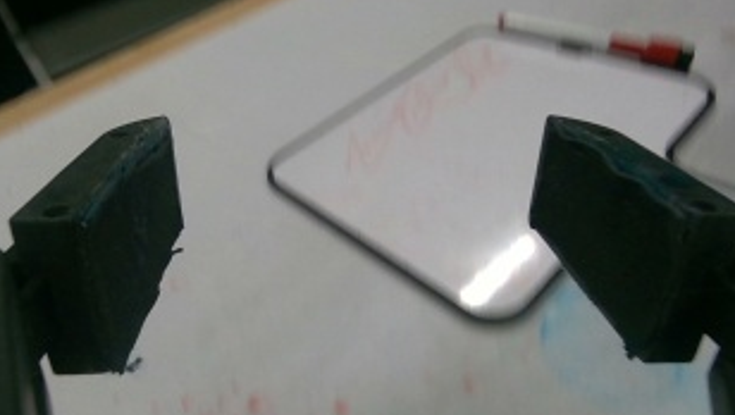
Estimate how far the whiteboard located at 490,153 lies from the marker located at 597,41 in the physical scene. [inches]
~5.2 in
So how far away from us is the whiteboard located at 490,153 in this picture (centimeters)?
~26.5 cm
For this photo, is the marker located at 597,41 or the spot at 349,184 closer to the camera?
the spot at 349,184
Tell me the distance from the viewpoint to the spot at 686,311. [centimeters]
~8.2 cm
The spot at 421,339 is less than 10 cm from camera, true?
nope
